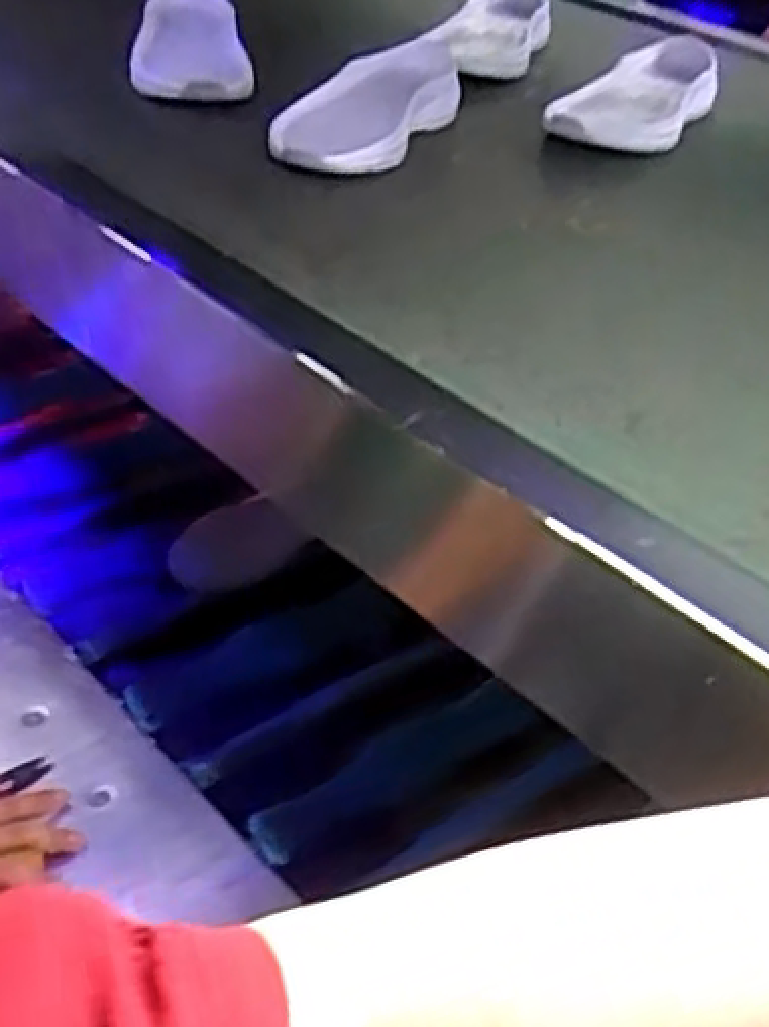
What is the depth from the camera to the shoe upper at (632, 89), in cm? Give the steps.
Edges: (563, 140), (711, 46)
True span across the view ≈ 13.8 cm
Span in pixels = √((711 − 563)² + (140 − 46)²) = 175 px
Focal length ≈ 1180 px
Depth = focal length × true span ÷ span in pixels = 1180 × 13.8 ÷ 175 = 93.1 cm
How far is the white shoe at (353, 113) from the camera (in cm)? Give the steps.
Edges: (284, 164), (448, 47)
True span across the view ≈ 14.6 cm
Span in pixels = √((448 − 284)² + (164 − 47)²) = 201 px
Depth = focal length × true span ÷ span in pixels = 1180 × 14.6 ÷ 201 = 85.7 cm
